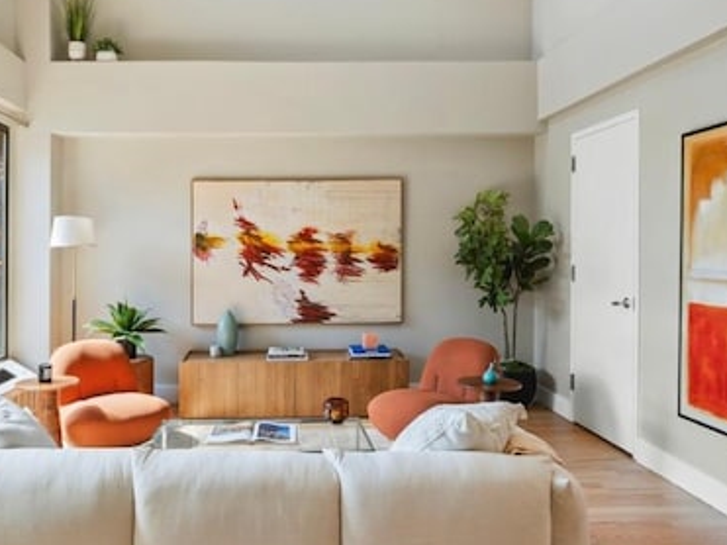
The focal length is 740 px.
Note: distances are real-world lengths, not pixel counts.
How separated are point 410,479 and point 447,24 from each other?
5088mm

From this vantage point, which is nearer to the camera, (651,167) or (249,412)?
(651,167)

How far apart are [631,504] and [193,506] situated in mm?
2689

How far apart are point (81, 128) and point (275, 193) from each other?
1.72m

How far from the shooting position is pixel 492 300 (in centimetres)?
629

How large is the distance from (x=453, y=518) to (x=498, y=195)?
4309 millimetres

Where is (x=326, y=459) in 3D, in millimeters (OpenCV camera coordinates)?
(-131, 641, 2528)

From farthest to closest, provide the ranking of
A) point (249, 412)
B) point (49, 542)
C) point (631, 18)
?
point (249, 412), point (631, 18), point (49, 542)

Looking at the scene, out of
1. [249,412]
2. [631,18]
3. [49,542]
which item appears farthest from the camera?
[249,412]

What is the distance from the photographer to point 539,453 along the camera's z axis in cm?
281

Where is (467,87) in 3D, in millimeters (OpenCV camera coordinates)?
(864, -1558, 6274)

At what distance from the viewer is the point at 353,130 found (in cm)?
621

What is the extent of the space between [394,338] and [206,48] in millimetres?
3068

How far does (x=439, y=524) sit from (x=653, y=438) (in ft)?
9.07

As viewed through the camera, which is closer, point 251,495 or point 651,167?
point 251,495

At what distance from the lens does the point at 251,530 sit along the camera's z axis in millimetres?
2390

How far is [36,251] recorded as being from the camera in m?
5.98

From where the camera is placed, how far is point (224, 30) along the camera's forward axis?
640 centimetres

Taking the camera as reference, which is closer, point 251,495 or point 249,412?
point 251,495

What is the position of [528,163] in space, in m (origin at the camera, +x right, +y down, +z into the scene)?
(1.48, -0.99, 6.80)

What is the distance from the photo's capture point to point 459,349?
519 centimetres

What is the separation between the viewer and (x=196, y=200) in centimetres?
649

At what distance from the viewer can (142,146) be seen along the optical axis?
21.3 ft
